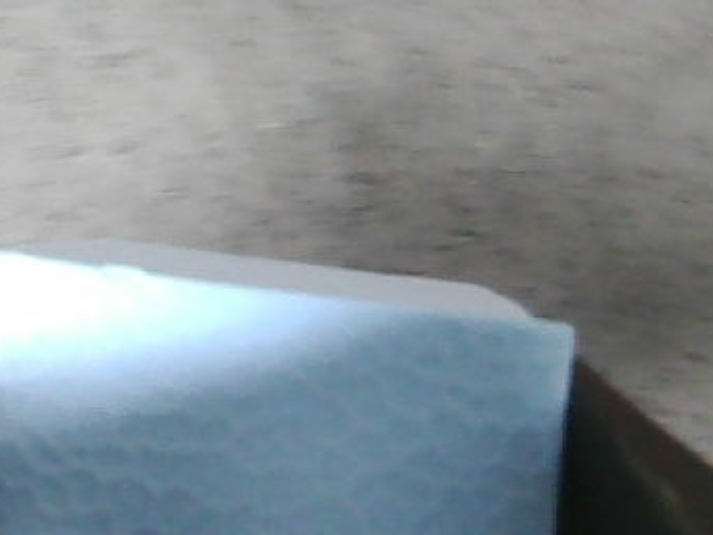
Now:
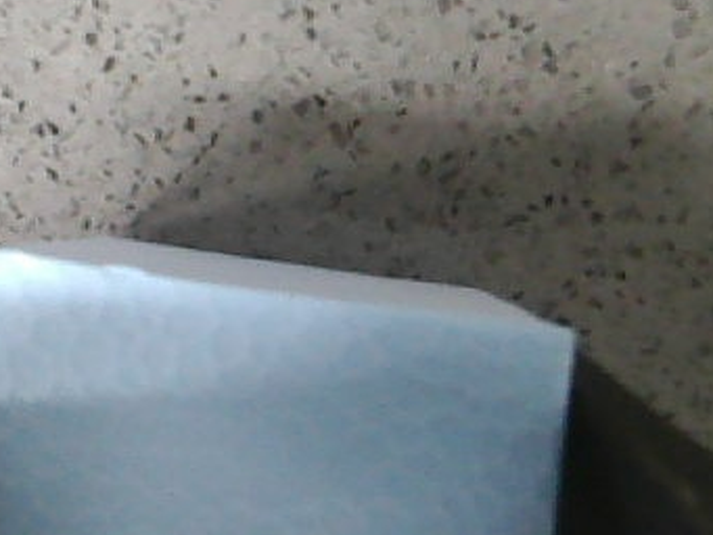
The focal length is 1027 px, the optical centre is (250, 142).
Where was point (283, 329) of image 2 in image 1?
moved
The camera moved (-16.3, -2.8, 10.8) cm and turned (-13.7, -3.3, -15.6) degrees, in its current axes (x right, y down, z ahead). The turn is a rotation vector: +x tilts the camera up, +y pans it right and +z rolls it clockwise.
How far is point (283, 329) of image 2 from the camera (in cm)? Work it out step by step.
Match in image 1: it moved, so can't triangulate
Estimated depth ≈ 9.4 cm
